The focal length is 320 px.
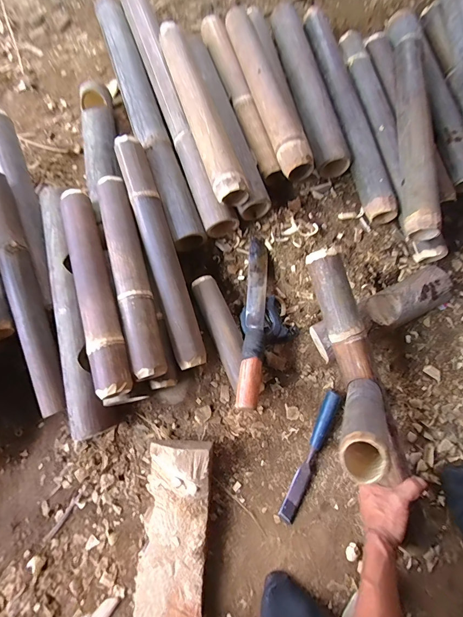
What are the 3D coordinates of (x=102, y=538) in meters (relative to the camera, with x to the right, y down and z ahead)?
(-0.218, 0.392, 0.604)

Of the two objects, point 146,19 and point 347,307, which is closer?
point 347,307

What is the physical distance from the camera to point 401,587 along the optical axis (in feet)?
1.75

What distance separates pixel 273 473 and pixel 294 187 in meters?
0.57

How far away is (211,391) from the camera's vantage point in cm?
61.9

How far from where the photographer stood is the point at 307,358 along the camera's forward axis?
618 millimetres

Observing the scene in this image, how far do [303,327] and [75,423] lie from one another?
17.13 inches

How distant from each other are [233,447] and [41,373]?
1.199 ft

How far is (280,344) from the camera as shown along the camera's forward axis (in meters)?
0.63

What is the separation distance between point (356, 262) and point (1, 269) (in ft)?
2.23

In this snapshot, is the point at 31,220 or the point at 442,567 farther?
the point at 31,220

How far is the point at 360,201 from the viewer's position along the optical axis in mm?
641

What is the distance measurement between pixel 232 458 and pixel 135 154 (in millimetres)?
601

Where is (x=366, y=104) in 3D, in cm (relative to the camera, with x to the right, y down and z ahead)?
(30.3, -45.9, 64.6)

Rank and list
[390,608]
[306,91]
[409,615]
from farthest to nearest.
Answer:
[306,91] > [409,615] > [390,608]

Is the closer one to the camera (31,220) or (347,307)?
(347,307)

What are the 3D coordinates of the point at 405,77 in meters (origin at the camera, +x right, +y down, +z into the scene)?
(0.366, -0.487, 0.596)

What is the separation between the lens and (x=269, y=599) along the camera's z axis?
536mm

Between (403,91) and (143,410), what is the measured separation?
2.719ft

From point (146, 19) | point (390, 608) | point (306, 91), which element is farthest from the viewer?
point (146, 19)

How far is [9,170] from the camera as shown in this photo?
2.147 ft

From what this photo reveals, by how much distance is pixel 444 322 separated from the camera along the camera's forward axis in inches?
23.29

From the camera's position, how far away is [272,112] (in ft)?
1.95
